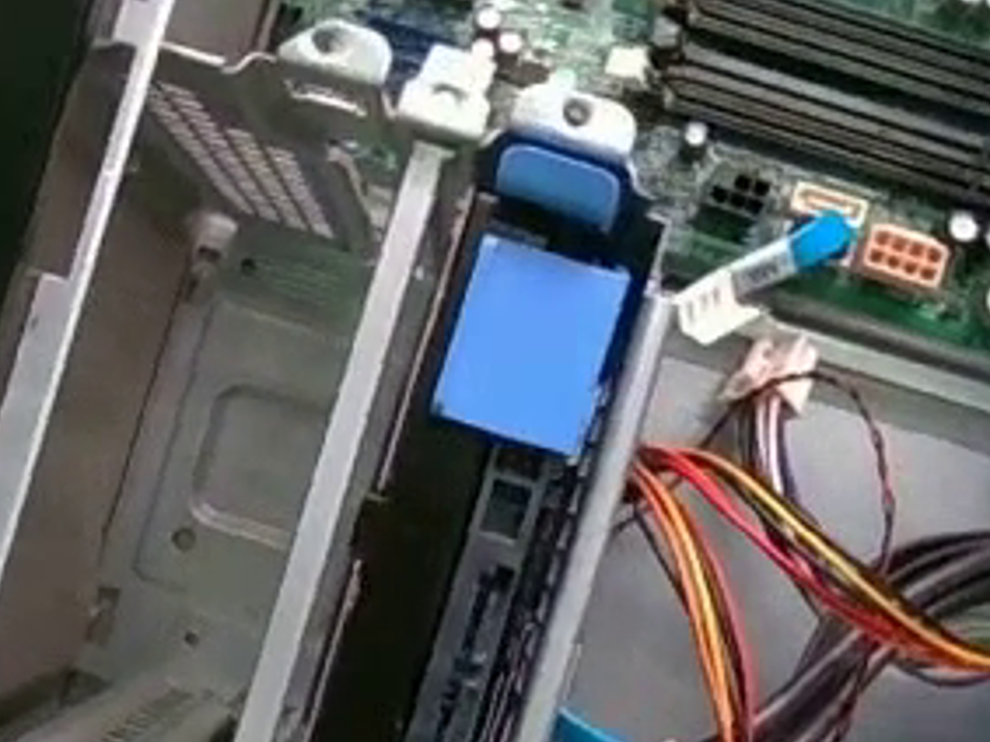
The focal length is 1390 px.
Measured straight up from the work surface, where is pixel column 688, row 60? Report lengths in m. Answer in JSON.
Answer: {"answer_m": 0.020}
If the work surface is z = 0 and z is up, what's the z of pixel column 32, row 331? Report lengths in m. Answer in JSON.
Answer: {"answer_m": 0.166}
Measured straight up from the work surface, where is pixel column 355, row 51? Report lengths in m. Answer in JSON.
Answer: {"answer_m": 0.158}
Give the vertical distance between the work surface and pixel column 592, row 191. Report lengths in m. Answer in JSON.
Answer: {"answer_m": 0.161}
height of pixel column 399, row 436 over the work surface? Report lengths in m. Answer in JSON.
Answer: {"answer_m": 0.152}
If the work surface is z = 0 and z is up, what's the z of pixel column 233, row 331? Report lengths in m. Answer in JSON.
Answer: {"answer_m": 0.000}
